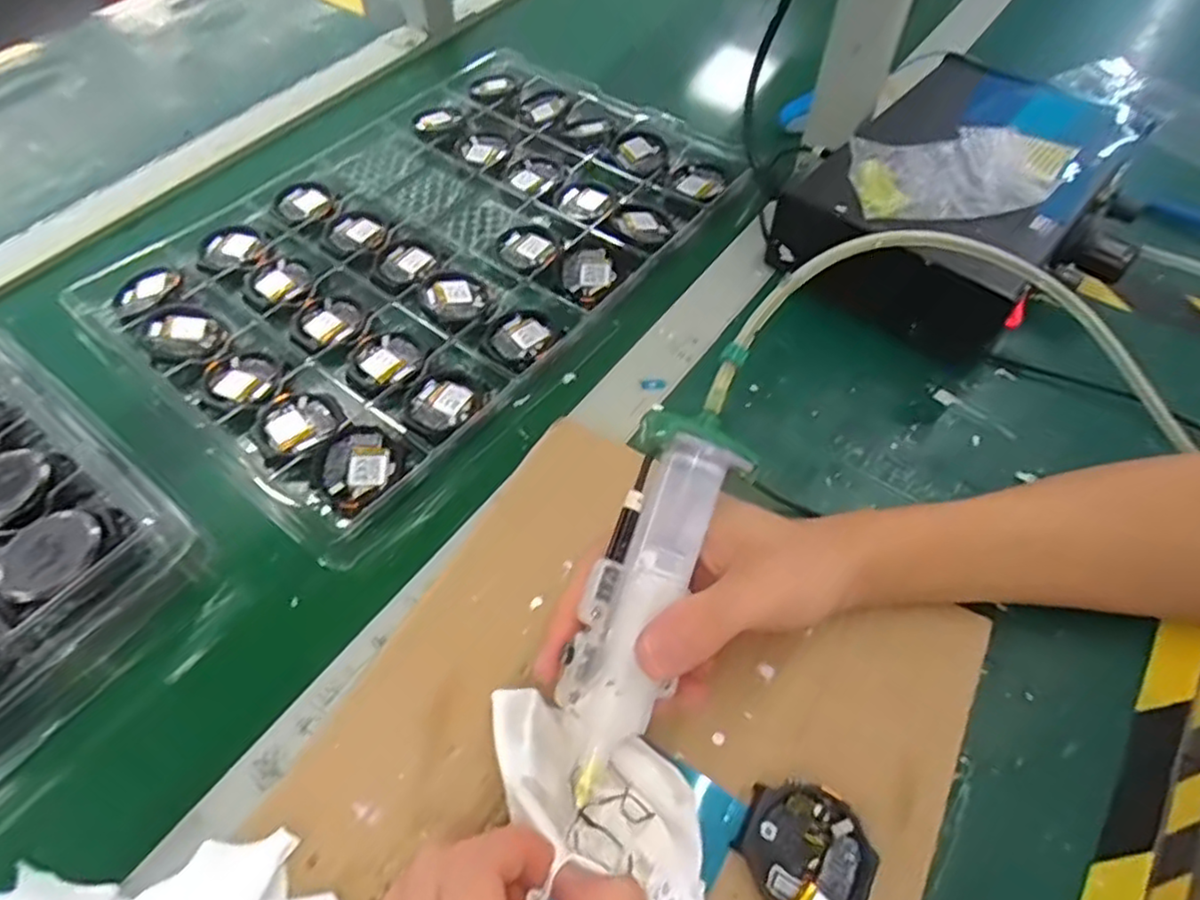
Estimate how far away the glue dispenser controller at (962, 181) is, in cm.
46.6
